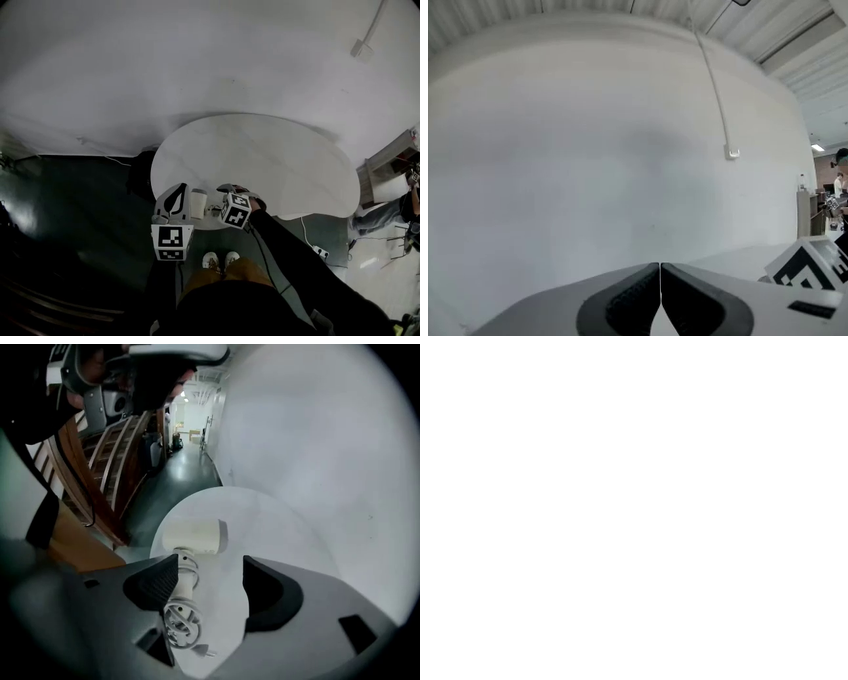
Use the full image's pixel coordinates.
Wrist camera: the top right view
**Say the depth of the surface at (715, 76). Answer in millimetres. No need to be exact.**
Depth: 825 millimetres.

**Between the surface at (596, 213) and the surface at (661, 172), which is at greater depth?**
The more distant is the surface at (661, 172).

**How far from the surface at (608, 252) is the white wall at (548, 158) (millimetres)? No need to be exact.**
The distance is about 415 millimetres.

**Can you tell how much farther the camera is from the surface at (743, 160) than from the white wall at (548, 158) (millimetres)? No need to be exact.**
179 millimetres behind.

**the camera and the surface at (696, 173) more than 300 millimetres apart?**
yep

**What depth would a depth sensor at the camera report for the surface at (608, 252) (millimetres)? No need to be exact.**
It's 480 millimetres away.

**What distance is there between the surface at (779, 164) and the surface at (743, 160) (millimetres)? No need to be exact.**
Roughly 458 millimetres in a straight line.

**What is the depth value of the surface at (779, 164) (millimetres)? No need to be exact.**
Looks like 792 millimetres.

